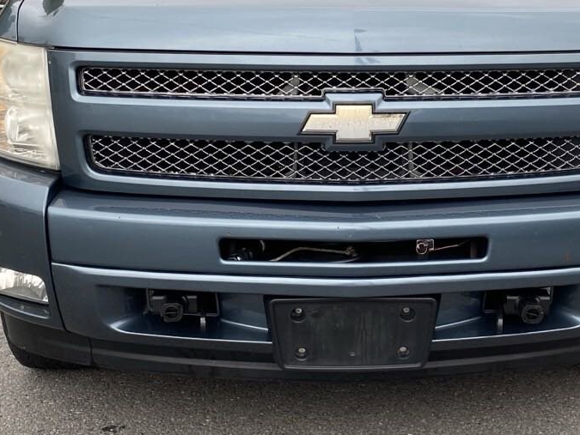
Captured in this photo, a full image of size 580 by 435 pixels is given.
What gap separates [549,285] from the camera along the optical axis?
2568mm

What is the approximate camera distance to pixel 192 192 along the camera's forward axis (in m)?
2.64

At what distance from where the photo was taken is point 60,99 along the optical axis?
266cm

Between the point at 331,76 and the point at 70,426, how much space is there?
1381 mm

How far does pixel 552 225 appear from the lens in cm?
255

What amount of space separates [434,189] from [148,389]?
4.35ft

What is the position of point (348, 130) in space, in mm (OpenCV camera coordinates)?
(141, -210, 2533)

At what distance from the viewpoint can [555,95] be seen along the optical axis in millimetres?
2599

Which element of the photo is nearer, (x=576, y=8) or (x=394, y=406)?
(x=576, y=8)

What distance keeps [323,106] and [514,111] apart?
0.48 metres

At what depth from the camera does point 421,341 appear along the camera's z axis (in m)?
2.59

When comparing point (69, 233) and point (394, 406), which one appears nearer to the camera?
point (69, 233)

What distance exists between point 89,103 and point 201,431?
1074 mm

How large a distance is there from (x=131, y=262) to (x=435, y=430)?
3.61 ft

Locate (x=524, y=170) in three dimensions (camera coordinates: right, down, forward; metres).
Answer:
(0.59, -0.12, 2.64)

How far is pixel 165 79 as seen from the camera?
103 inches

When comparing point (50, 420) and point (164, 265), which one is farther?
point (50, 420)

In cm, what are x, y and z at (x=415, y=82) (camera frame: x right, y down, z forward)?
(31, -33, 256)

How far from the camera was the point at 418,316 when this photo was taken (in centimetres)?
256

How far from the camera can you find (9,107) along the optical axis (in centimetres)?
278

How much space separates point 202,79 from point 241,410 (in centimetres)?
115
